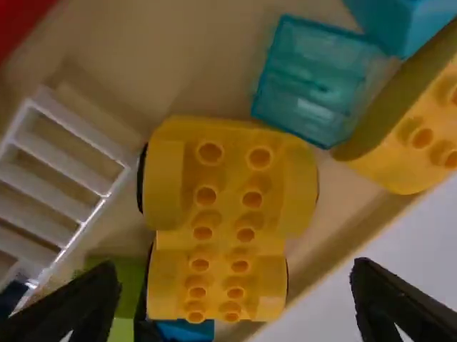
<question>To center the curved yellow block at column 421, row 135 on the gripper's axis, what sideways and vertical motion is required? A rough figure will do. Use a full sentence.</question>
<answer>The end effector points straight at the curved yellow block at column 421, row 135 after shifting 6 cm to the right and 4 cm up.</answer>
<question>Which way is the white fence at column 61, row 161 from the fingertips, left or right, and how far? A rough figure will do. Use a full sentence.</question>
<answer>Measured left/right from the fingertips, the white fence at column 61, row 161 sits 6 cm to the left.</answer>
<question>How far forward must the end effector still travel before its fingertips draw level with the curved yellow block at column 421, row 135? A rough figure will do. Use a full sentence.</question>
<answer>Along the tool axis, the curved yellow block at column 421, row 135 sits beyond the tool tip by 2 cm.</answer>
<question>1 cm forward along the gripper axis — would that still leave it short of the white fence at column 61, row 161? True or false?</question>
<answer>True</answer>
<question>How much up or down, in gripper terms, separates the jaws' aim from the white fence at column 61, row 161? A rough figure will do. Use a full sentence.</question>
<answer>In the end effector frame, the vertical misalignment between the approach axis and the white fence at column 61, row 161 is 3 cm up.</answer>
